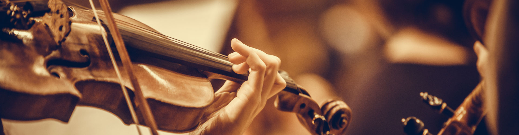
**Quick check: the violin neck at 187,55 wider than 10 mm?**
Yep

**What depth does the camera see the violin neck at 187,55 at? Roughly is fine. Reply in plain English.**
328 mm, roughly.

